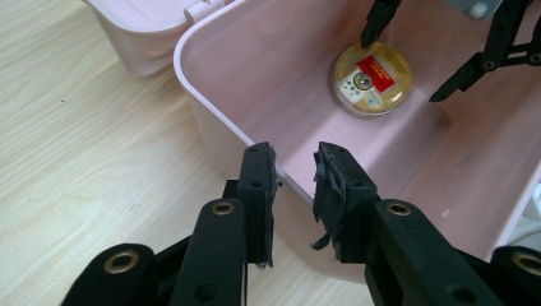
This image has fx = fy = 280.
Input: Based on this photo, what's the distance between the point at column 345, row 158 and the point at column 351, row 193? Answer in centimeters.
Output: 2.0 cm
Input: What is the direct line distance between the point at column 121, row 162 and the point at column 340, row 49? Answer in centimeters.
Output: 24.0 cm
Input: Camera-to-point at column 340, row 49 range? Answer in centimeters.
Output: 29.4 cm
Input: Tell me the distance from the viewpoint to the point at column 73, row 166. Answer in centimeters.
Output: 22.7 cm
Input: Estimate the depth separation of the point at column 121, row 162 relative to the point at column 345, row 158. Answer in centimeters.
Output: 13.9 cm
